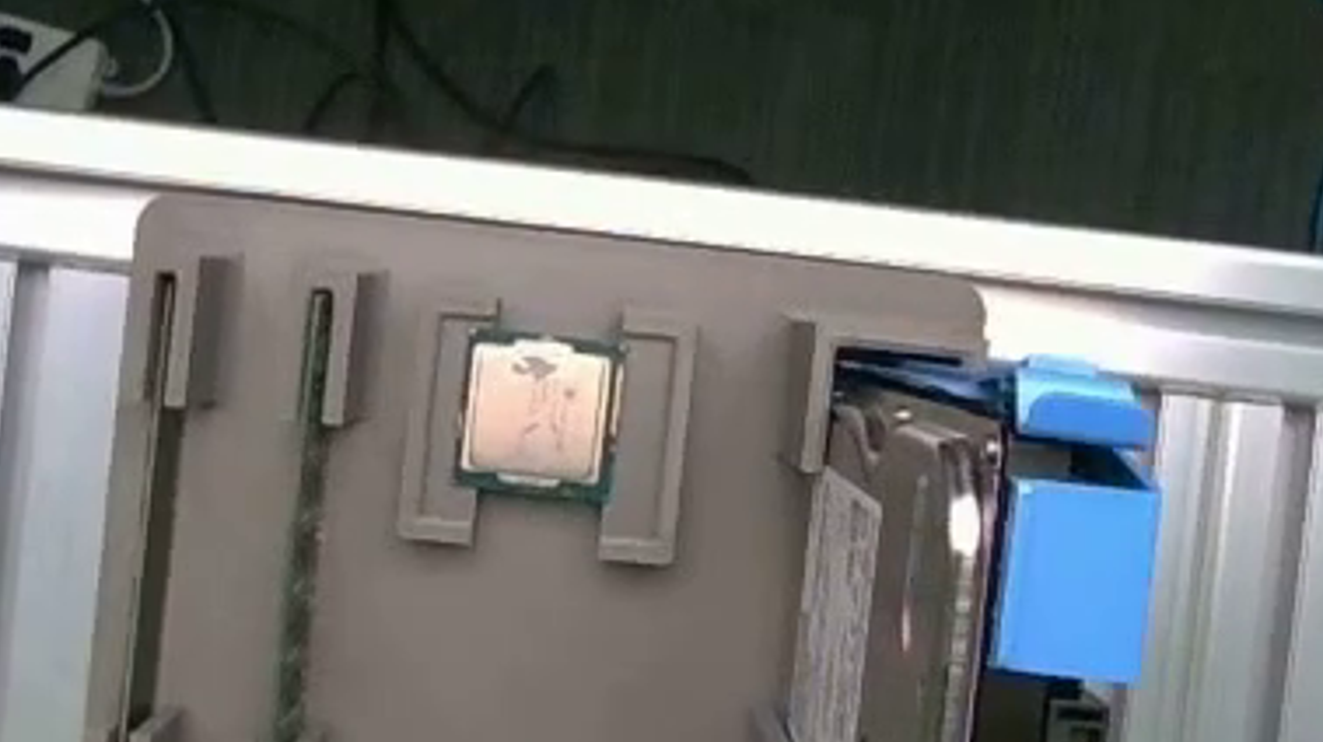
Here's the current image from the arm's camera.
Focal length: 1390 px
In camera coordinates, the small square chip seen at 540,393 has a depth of 32.1cm.
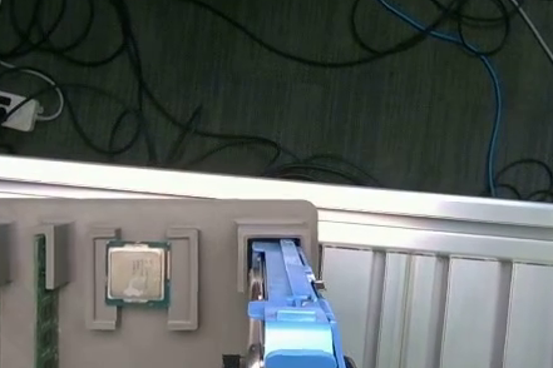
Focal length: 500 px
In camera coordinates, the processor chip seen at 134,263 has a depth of 28.2cm.
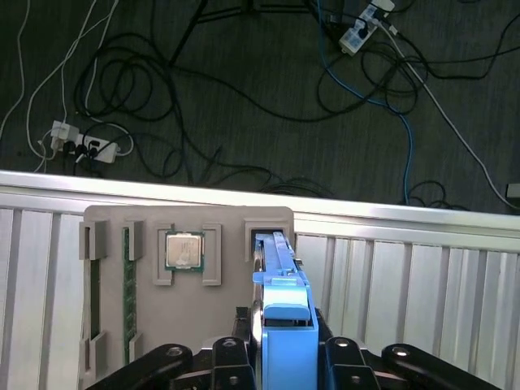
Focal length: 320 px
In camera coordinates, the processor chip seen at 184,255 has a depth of 30.2cm.
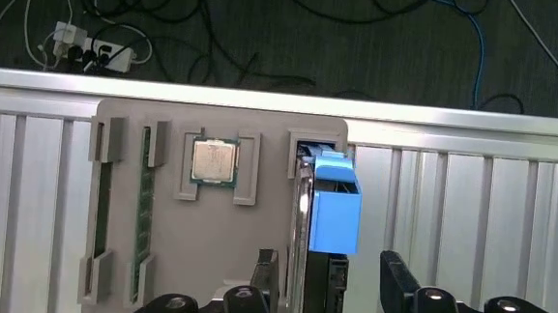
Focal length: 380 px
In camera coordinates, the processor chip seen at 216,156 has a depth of 29.9cm.
